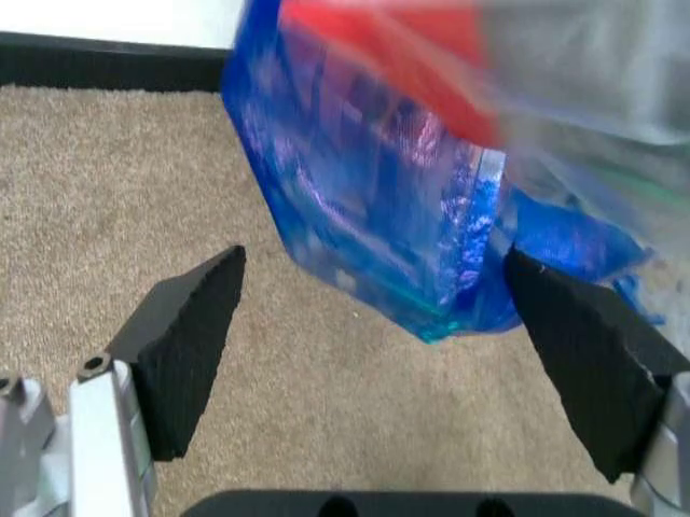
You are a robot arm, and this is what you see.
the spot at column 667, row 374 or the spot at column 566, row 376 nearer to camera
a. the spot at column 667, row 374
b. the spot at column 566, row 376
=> a. the spot at column 667, row 374
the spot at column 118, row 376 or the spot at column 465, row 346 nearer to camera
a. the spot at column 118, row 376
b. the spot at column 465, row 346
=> a. the spot at column 118, row 376
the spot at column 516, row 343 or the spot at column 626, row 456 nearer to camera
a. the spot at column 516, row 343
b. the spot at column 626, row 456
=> b. the spot at column 626, row 456
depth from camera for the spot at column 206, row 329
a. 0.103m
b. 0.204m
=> a. 0.103m
